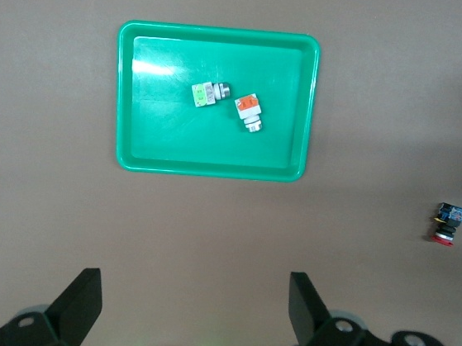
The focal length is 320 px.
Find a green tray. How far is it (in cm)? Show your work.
Position in the image: (166, 135)
Edge pixels: (117, 94), (311, 109)
Apparent span = √((311 - 117)² + (109 - 94)²) = 195 px
Actual span ≈ 33.5 cm
Depth = focal length · actual span / apparent span = 320 · 33.5 / 195 = 55.0 cm
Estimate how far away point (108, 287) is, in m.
0.649
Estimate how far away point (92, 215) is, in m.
0.613
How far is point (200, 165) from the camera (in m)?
0.589
